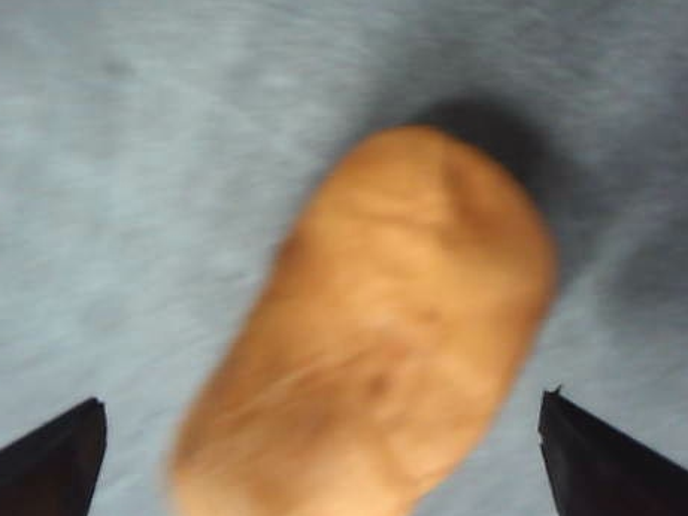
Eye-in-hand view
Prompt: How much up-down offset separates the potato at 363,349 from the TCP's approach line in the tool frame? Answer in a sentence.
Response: You need 1.5 cm up.

